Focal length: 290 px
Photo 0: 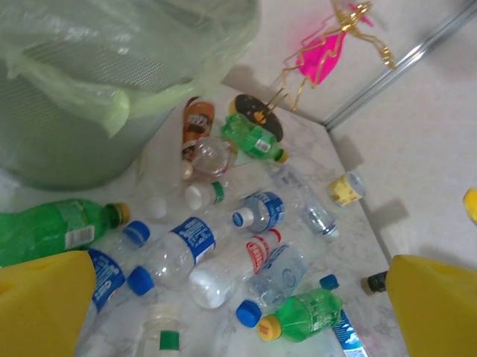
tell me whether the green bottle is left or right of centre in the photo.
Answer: right
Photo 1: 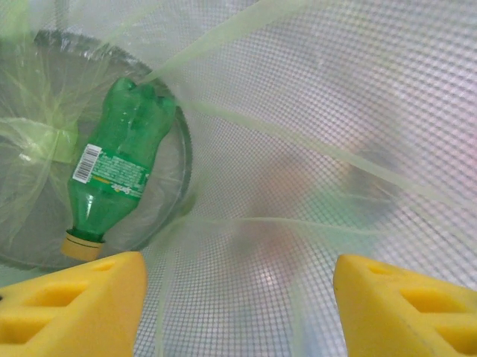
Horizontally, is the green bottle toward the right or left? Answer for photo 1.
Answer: left
